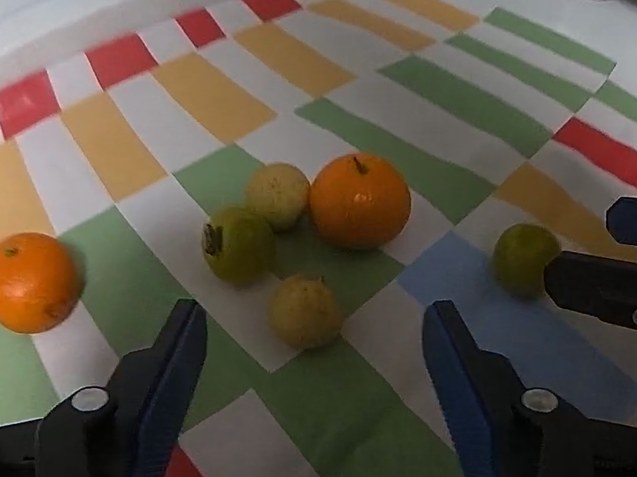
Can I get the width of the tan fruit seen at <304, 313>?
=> approximately 2.3 cm
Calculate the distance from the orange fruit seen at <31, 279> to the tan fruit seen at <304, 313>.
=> approximately 10.2 cm
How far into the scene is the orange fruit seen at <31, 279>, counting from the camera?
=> approximately 15.0 cm
